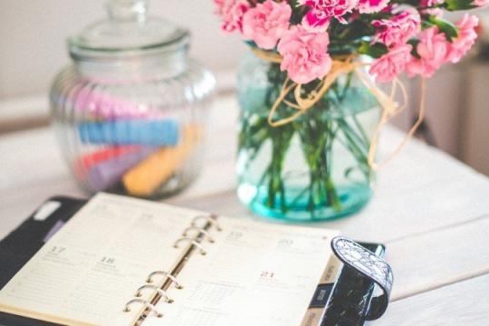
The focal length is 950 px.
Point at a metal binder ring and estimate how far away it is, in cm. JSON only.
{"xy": [145, 304], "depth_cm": 65.9}
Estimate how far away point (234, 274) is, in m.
0.694
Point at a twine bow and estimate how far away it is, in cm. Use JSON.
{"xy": [325, 86], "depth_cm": 72.1}
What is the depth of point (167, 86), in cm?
85.4
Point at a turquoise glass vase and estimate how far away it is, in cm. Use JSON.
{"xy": [303, 147], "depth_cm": 76.2}
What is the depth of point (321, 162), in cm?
76.3
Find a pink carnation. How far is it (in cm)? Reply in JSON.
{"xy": [304, 54], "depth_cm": 67.2}
